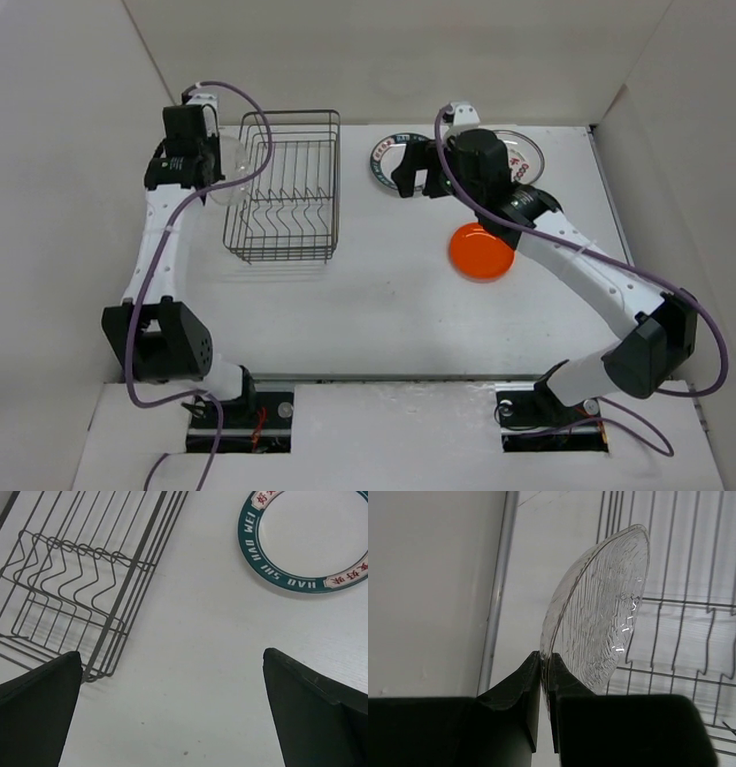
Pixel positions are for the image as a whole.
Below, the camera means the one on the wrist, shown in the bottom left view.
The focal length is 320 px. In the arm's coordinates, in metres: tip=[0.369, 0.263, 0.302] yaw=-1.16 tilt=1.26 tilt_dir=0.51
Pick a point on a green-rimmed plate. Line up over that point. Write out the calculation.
Green-rimmed plate: at (320, 526)
Where the gripper would land: (244, 707)
Error right in the image: about 0.124 m
Error up in the image: about 0.227 m
Image right, in the arm's axes = (cos(yaw), sin(yaw)) = (cos(-1.16), sin(-1.16)) = (0.399, -0.917)
Image up, in the arm's axes = (-sin(yaw), cos(yaw)) = (0.917, 0.399)
Move = error right * image right + error up * image up = 0.124 * (0.399, -0.917) + 0.227 * (0.917, 0.399) = (0.258, -0.023) m
Target = tip + move = (0.369, 0.263) + (0.258, -0.023) = (0.627, 0.240) m
Length of the move = sqrt(0.258^2 + (-0.023)^2) = 0.259 m
Lined up to begin with (within 0.02 m)? 0.259 >= 0.02, so no
